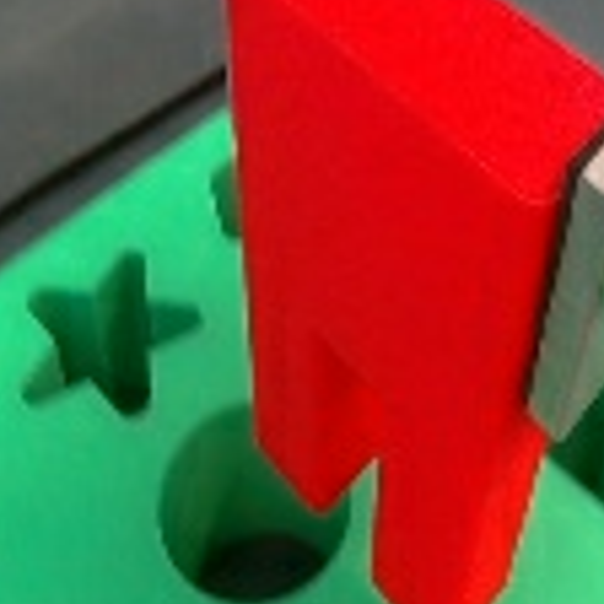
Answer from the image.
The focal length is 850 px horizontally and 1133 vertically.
I'd like to know which is nearer the camera: the spot at x=121, y=466 or the spot at x=428, y=331.
The spot at x=428, y=331.
I'd like to know which is nearer the camera: the spot at x=493, y=51 or the spot at x=202, y=8.
The spot at x=493, y=51.
I'd like to know which is nearer the camera: the spot at x=62, y=601 or the spot at x=245, y=175.
The spot at x=245, y=175.
